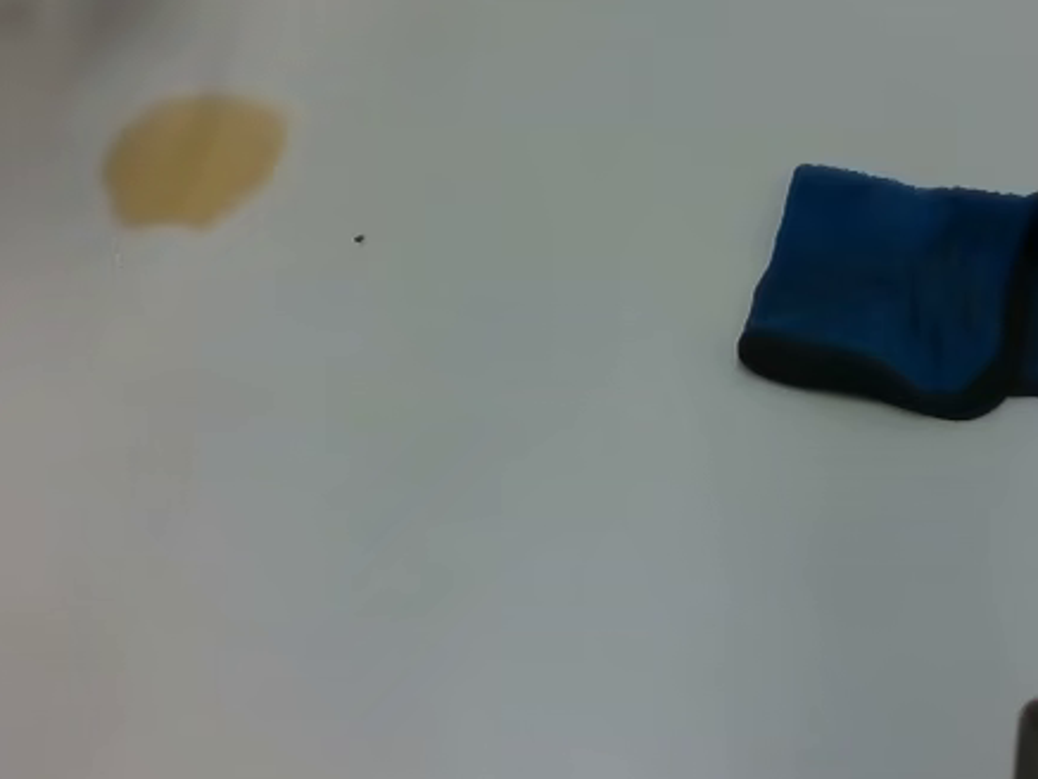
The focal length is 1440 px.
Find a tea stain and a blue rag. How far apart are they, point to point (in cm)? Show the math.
Tea stain: at (191, 157), depth ≈ 62.3 cm
Blue rag: at (929, 300), depth ≈ 57.2 cm
Gap across the image ≈ 31.4 cm
Depth gap = 62.3 - 57.2 = 5.1 cm
Distance = √(gap across the image² + depth gap²) = √(31.4² + 5.1²) = 31.8 cm
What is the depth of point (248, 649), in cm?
50.3
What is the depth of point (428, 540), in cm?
52.5
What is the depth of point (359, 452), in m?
0.545
